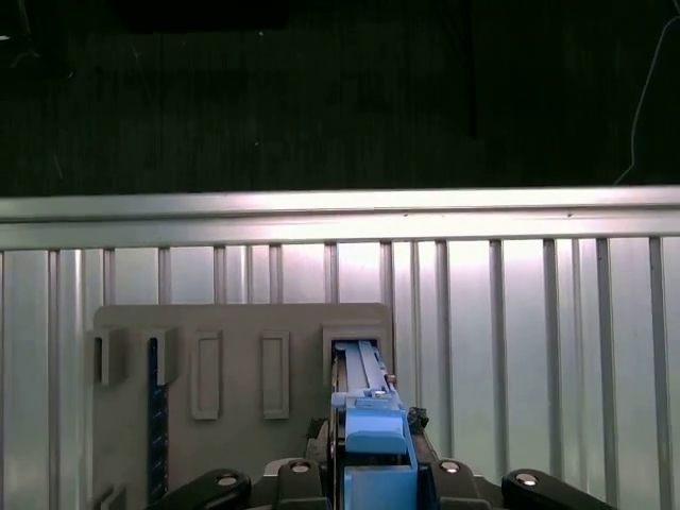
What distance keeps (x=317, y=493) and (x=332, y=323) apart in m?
0.187

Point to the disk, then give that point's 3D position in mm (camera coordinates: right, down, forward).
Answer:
[361,398], at (9, 52, 158)

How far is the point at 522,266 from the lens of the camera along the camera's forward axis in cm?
30.5

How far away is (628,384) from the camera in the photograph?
0.304 meters

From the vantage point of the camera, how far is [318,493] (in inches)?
4.05

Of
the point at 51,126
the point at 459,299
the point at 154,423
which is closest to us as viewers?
the point at 154,423

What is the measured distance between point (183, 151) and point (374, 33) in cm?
59.9

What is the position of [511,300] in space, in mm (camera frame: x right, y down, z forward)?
(125, 28, 304)

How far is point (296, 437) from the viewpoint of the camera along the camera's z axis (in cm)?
28.8

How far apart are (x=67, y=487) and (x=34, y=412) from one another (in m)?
0.057

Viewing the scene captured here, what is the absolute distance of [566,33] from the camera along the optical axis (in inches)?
45.13

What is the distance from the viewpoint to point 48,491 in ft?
0.954

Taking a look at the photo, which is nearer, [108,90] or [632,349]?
[632,349]

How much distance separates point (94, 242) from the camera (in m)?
0.297

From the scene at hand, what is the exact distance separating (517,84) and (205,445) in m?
1.188

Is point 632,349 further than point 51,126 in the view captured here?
No

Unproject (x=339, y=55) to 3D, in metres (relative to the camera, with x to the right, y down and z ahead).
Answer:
(0.002, -0.547, 1.118)

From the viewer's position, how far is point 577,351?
30.4 cm
